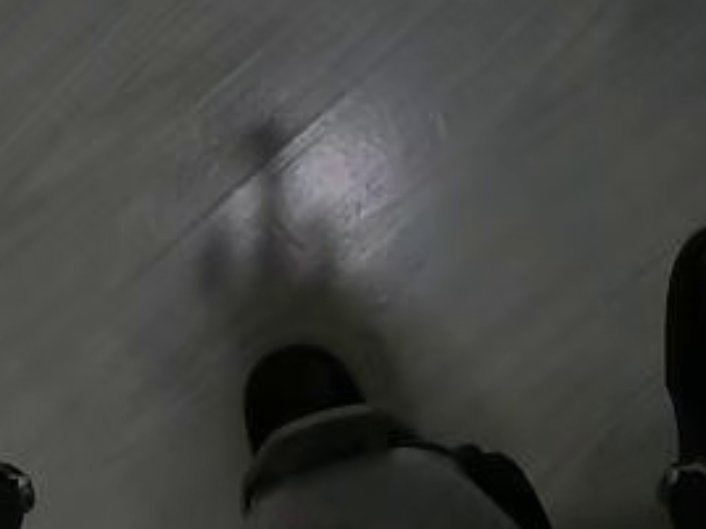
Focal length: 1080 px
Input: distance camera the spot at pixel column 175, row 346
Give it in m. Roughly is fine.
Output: ~0.60 m
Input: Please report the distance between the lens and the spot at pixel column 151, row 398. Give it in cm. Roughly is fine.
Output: ~60 cm
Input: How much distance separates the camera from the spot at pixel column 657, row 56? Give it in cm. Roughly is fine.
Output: ~60 cm
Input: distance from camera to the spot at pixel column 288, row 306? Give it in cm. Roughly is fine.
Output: ~60 cm
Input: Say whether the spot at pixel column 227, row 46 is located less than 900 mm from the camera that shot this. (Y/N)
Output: Y
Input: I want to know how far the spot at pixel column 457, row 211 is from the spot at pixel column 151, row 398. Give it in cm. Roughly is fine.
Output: ~20 cm
